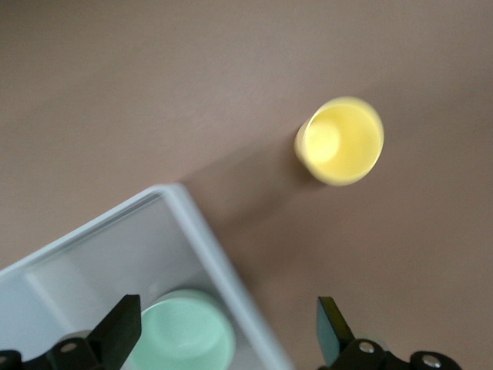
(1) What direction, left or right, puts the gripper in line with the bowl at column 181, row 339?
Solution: left
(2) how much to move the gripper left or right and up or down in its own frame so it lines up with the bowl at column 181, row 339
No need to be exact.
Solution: left by 8 cm and down by 15 cm
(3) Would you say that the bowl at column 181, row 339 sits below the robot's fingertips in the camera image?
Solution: yes
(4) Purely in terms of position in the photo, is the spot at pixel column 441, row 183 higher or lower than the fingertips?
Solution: higher
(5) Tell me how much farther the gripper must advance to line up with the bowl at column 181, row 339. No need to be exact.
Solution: around 21 cm
